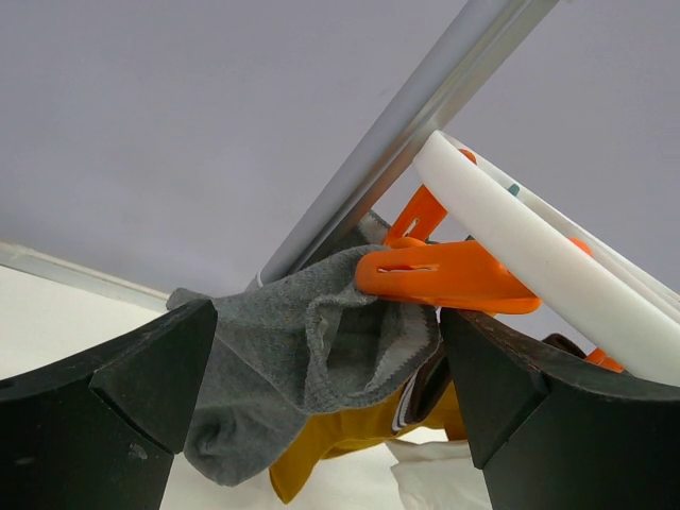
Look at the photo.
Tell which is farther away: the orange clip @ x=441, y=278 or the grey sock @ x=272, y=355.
That would be the grey sock.

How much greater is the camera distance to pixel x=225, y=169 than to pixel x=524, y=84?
Pixel x=225, y=169 is 5.9cm farther back.

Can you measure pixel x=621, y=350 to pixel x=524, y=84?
Looks like 31.6cm.

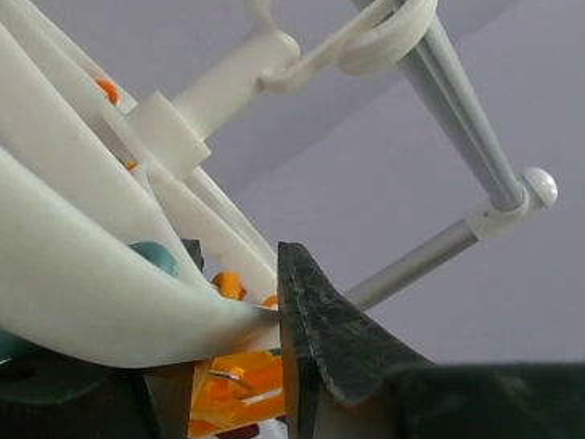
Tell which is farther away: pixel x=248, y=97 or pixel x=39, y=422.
That would be pixel x=248, y=97.

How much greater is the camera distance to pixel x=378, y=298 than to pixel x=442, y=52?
Pixel x=378, y=298 is 26.5cm farther back.

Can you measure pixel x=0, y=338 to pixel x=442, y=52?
Looks like 17.8cm.

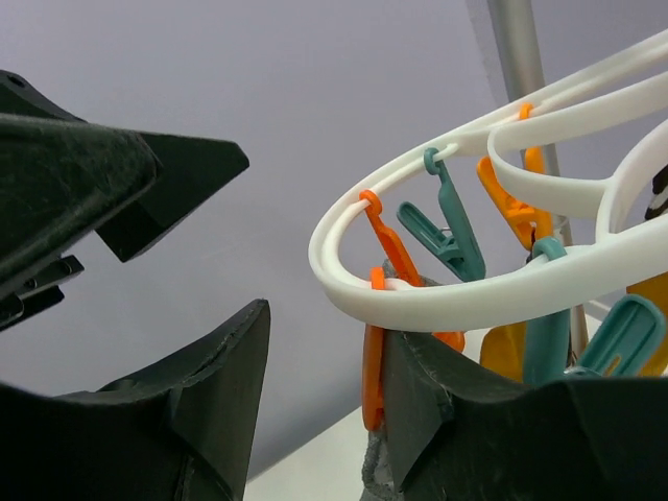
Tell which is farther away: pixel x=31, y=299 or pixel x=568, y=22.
That would be pixel x=568, y=22.

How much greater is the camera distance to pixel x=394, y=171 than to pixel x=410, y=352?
Pixel x=394, y=171 is 10.4cm farther back.

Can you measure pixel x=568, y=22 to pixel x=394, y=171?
Looks like 39.1cm.

